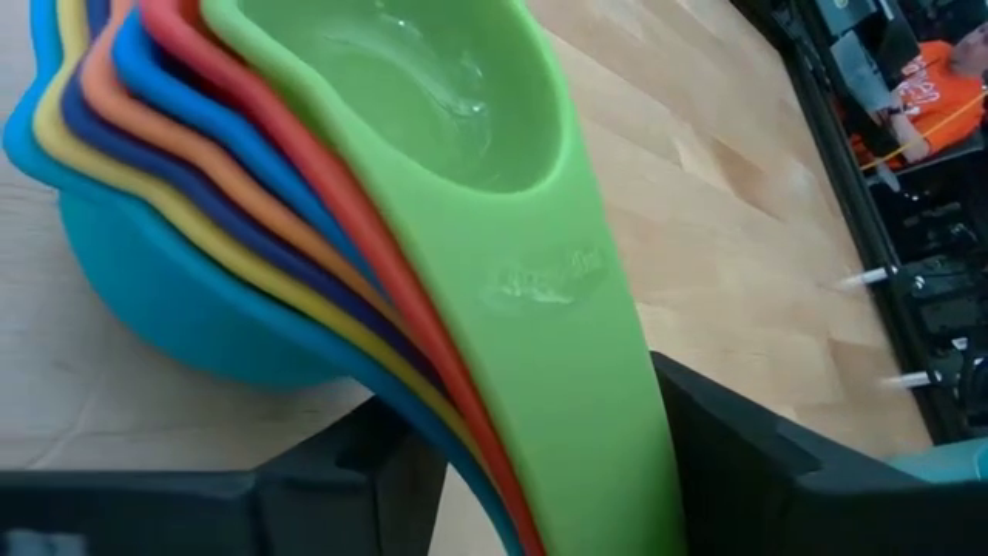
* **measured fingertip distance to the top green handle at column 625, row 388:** 3.6cm
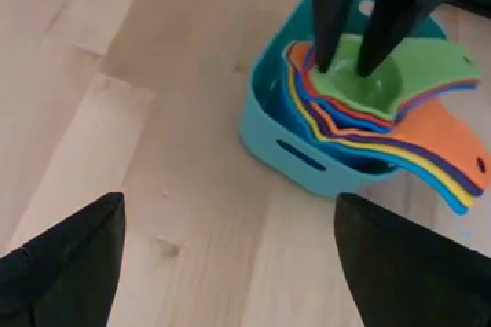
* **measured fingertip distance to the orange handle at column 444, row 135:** 20.0cm
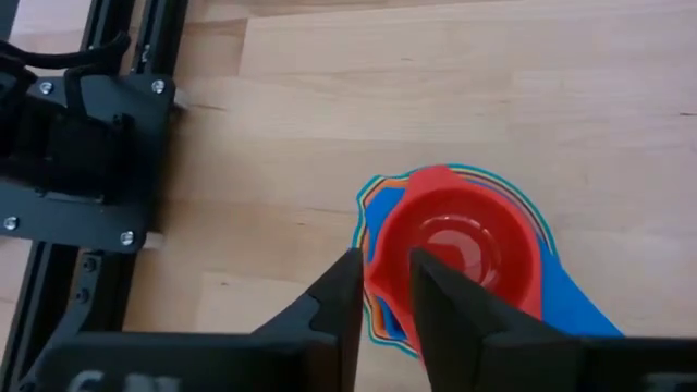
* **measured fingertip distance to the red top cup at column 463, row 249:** 4.5cm
